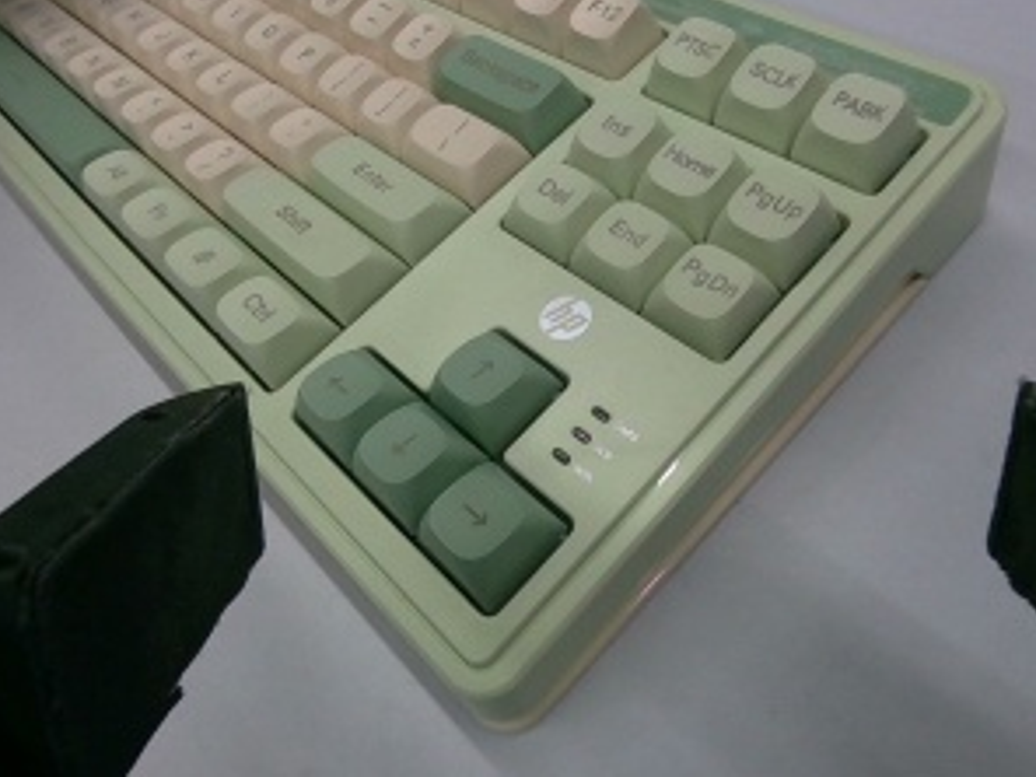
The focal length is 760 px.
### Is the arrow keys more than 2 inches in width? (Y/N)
N

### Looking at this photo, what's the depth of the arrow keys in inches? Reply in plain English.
Along the camera's viewing axis, the arrow keys is 5.0 inches out.

